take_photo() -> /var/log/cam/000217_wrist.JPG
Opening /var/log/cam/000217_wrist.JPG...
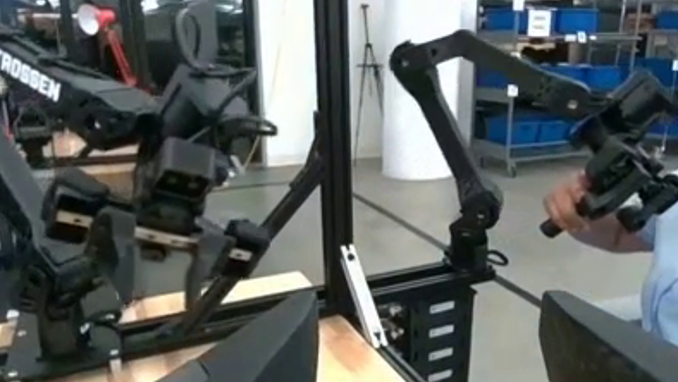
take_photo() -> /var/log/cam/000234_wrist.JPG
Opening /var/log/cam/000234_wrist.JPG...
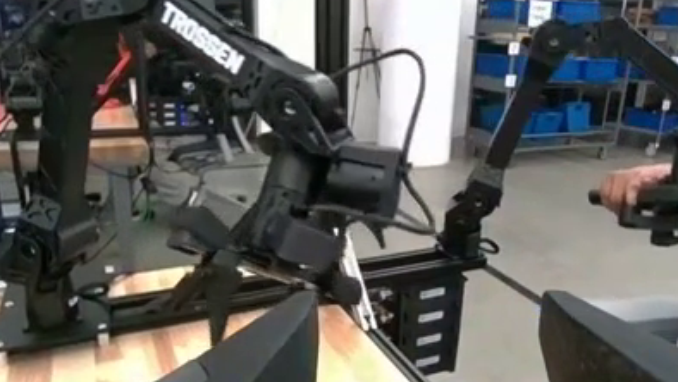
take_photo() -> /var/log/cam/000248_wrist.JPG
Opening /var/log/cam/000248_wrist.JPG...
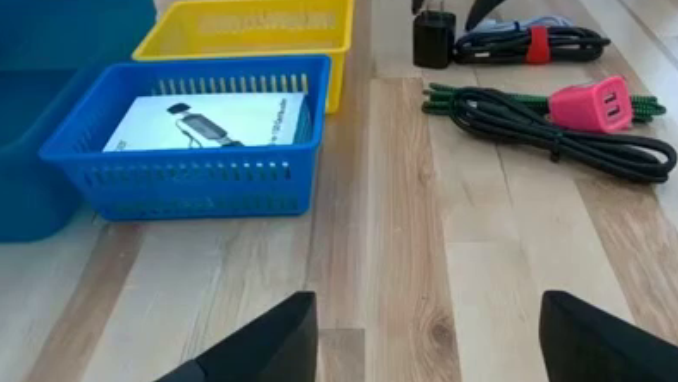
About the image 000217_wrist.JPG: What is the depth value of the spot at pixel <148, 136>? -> around 0.57 metres
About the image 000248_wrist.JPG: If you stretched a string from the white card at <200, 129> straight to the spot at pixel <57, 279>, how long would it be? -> around 0.12 metres
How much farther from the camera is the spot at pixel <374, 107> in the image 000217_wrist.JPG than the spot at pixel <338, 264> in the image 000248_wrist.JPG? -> 4.40 metres
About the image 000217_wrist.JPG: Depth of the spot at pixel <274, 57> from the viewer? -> around 4.16 metres
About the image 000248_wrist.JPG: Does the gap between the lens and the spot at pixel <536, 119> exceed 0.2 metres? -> yes
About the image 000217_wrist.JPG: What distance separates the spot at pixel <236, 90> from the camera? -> around 0.56 metres
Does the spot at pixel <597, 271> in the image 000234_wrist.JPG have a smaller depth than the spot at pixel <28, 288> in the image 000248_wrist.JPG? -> no
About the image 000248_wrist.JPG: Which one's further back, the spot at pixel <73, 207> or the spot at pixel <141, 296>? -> the spot at pixel <73, 207>
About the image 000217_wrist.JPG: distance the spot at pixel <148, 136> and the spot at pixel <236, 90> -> around 0.10 metres
